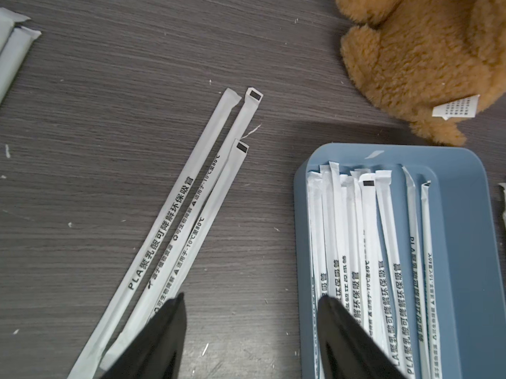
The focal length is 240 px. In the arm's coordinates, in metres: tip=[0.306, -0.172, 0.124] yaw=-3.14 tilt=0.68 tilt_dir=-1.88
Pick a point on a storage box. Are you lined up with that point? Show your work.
Storage box: pixel (478, 369)
Going straight down, the gripper lands at: (214, 267)
Error right in the picture ≈ 0.238 m
Error up in the picture ≈ -0.089 m
Picture right, in the arm's axes = (cos(yaw), sin(yaw)) = (cos(-3.14), sin(-3.14)) = (-1.000, -0.002)
Picture up, in the arm's axes = (-sin(yaw), cos(yaw)) = (0.002, -1.000)
Move = error right · picture right + error up · picture up = 0.238 · (-1.000, -0.002) + (-0.089) · (0.002, -1.000) = (-0.238, 0.089) m
Target = tip + move = (0.306, -0.172) + (-0.238, 0.089) = (0.068, -0.083) m
Length of the move = √((-0.238)² + 0.089²) = 0.254 m
Lined up (within 0.02 m)? 0.254 ≥ 0.02, so no
